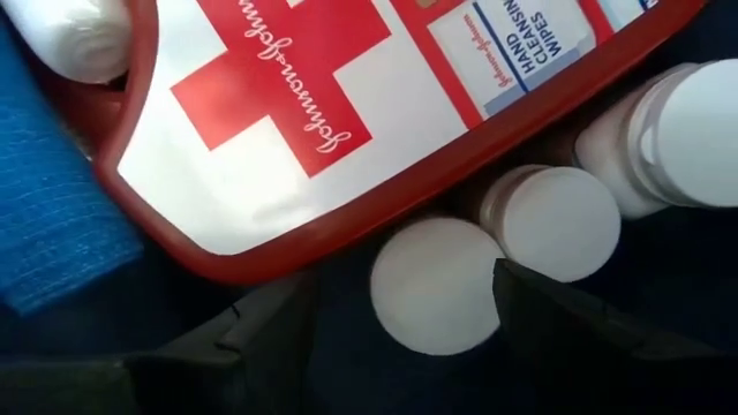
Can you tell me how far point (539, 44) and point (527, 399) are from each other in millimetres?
137

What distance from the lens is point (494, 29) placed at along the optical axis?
9.9 centimetres

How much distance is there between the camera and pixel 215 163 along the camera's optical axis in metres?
0.103

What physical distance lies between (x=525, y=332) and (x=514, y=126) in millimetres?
54

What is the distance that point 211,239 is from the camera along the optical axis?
0.105 m

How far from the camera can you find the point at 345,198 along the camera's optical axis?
103mm

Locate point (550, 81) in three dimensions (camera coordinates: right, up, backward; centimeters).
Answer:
(4.7, 3.5, -10.1)

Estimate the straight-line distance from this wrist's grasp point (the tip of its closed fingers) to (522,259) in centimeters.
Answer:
3.5

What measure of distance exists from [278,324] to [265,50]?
0.071 m

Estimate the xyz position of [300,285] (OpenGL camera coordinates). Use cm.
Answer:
(-1.8, -1.8, -8.7)

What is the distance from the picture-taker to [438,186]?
4.10 inches

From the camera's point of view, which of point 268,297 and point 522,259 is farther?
point 522,259

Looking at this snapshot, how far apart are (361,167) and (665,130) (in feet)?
0.273

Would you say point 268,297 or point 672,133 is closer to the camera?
point 268,297

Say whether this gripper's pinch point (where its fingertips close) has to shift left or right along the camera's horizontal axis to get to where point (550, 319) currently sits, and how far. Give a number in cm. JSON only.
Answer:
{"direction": "right", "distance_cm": 2.5}

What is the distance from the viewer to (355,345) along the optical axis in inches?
6.67

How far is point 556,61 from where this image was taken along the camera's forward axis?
0.100 m

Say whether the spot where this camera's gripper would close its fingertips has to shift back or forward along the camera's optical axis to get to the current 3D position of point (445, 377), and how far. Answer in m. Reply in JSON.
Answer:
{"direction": "forward", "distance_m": 0.056}

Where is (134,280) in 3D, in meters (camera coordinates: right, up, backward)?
(-0.091, -0.026, -0.139)

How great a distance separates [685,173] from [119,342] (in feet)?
0.602

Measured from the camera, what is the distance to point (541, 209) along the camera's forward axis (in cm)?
11.3

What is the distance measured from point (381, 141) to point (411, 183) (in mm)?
14

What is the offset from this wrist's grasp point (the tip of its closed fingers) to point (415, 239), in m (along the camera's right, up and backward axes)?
(0.001, 0.010, 0.001)

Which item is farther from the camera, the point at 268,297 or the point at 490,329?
the point at 490,329

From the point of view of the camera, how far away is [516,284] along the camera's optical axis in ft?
0.299
